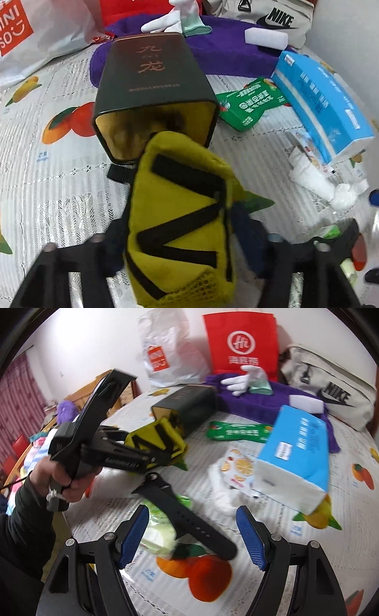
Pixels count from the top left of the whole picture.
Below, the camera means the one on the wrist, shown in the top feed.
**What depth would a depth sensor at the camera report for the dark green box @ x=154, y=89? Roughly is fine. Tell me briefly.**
Somewhere near 10 cm.

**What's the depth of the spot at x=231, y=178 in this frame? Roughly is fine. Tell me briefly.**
That's 12 cm.

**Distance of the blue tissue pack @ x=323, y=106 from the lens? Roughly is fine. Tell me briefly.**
Its depth is about 15 cm.

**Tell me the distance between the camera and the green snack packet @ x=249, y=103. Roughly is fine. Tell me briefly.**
Estimated at 19 cm.

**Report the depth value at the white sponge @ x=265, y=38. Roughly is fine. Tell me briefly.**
25 cm.

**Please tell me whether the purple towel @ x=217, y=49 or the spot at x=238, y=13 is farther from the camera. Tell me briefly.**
The spot at x=238, y=13 is the farther one.

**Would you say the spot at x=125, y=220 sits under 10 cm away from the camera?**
Yes

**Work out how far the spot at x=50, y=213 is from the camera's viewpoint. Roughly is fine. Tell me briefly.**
The camera is 11 cm from the spot at x=50, y=213.

